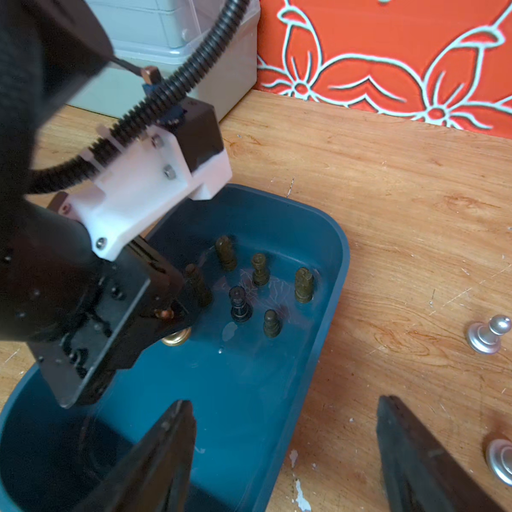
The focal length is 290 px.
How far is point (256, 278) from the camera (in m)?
0.28
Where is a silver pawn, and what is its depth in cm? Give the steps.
Pixel: (486, 335)
Edges: (469, 343), (510, 329)
Size in the image = sqrt((510 - 469)^2 + (343 - 329)^2) = 43 px
Real size: about 3.3 cm
Depth = focal length * real size / size in the image = 290 * 3.3 / 43 = 22.3 cm
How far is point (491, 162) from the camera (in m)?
0.39
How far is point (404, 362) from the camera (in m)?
0.24
